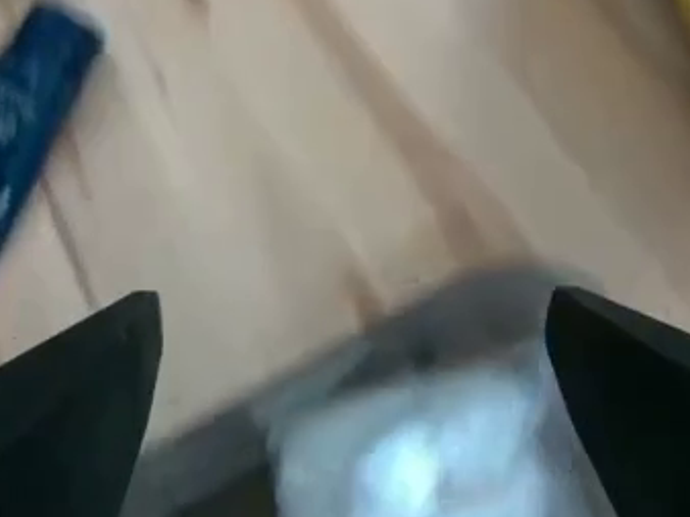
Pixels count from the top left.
Please estimate the fingertips' distance from the white crinkly packet near <423, 460>.
2.4 in

